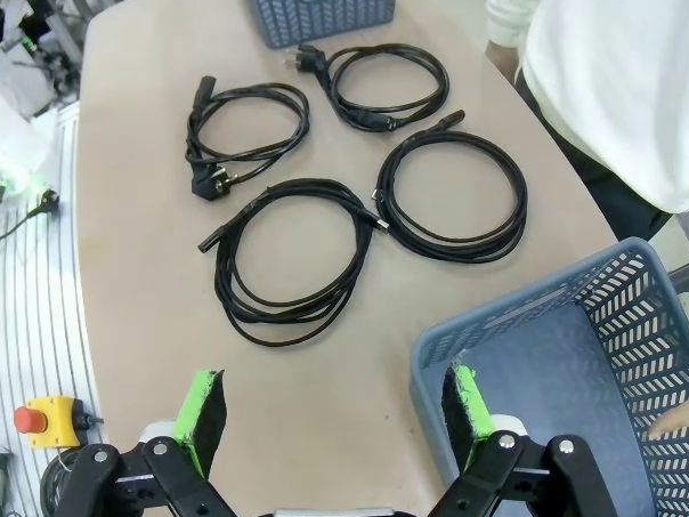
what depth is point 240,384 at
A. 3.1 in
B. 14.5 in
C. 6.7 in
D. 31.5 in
B
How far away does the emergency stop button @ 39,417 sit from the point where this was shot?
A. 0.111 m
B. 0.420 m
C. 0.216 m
B
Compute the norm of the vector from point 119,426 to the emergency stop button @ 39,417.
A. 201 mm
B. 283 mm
A
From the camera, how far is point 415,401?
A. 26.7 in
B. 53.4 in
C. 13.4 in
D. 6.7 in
C
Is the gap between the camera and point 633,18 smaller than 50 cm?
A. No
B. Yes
B
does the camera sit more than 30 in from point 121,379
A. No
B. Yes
A
